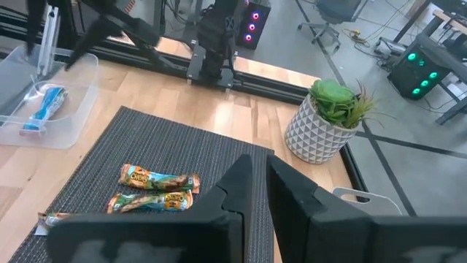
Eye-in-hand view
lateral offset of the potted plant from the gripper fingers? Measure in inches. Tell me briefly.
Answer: Close to 7.4 in to the right.
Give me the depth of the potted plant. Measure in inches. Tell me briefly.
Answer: Maybe 19.0 in.
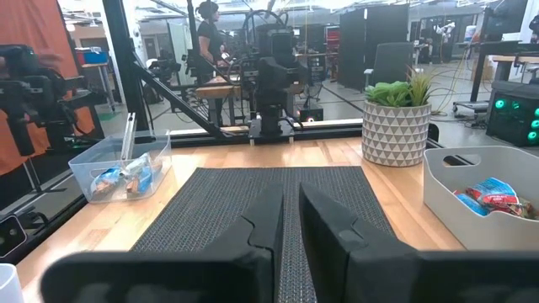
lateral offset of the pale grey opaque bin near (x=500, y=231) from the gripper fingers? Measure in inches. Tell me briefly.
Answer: Close to 8.9 in to the right.
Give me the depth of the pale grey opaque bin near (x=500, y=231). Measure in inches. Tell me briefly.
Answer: Maybe 10.8 in.
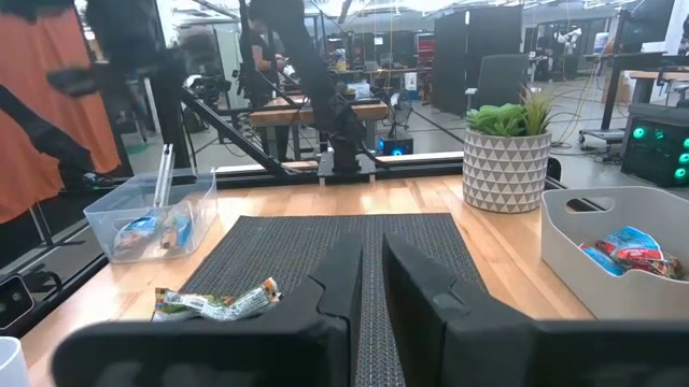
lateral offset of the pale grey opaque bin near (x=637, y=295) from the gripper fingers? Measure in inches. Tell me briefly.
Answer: Close to 8.9 in to the right.
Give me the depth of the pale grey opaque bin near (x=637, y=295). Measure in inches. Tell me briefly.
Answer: Maybe 10.9 in.
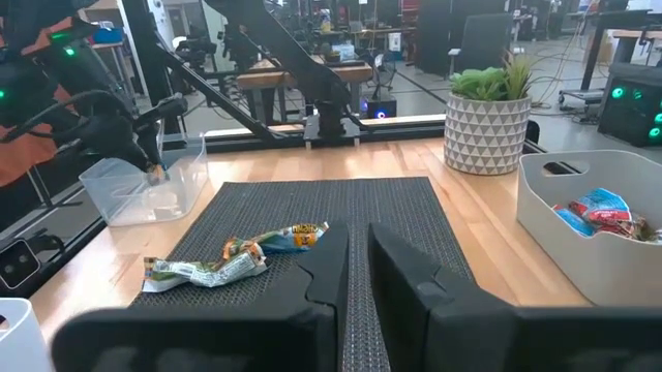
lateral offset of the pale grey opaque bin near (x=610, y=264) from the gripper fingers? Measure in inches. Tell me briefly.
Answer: Close to 9.0 in to the right.
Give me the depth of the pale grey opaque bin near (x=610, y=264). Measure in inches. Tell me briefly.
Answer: Maybe 11.1 in.
